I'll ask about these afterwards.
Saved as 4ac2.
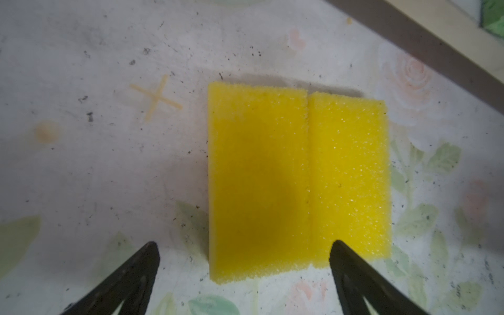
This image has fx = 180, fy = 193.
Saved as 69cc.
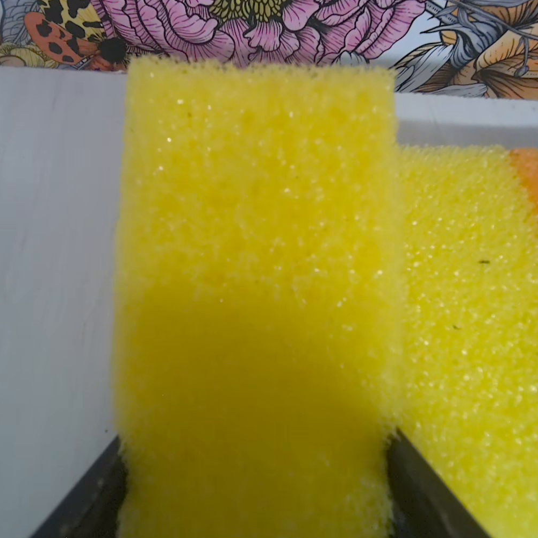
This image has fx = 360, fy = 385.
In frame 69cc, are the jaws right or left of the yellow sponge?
left
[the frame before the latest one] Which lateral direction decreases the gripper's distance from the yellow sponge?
right
